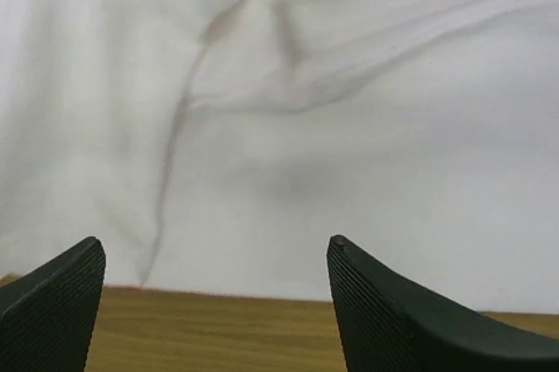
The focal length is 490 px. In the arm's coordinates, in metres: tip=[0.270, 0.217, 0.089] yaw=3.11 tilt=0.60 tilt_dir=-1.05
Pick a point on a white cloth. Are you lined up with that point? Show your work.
White cloth: at (28, 31)
Spot straight below the gripper: (274, 172)
Gap right in the image ≈ -0.119 m
Gap up in the image ≈ 0.057 m
Image right, in the arm's axes = (cos(yaw), sin(yaw)) = (cos(3.11), sin(3.11)) = (-1.000, 0.032)
Image up, in the arm's axes = (-sin(yaw), cos(yaw)) = (-0.032, -1.000)
Move = gap right × image right + gap up × image up = -0.119 × (-1.000, 0.032) + 0.057 × (-0.032, -1.000) = (0.117, -0.061) m
New position = tip + move = (0.270, 0.217) + (0.117, -0.061) = (0.387, 0.156) m
Distance to move = √(0.117² + (-0.061)²) = 0.132 m
Lined up (within 0.02 m)? 0.132 ≥ 0.02, so no
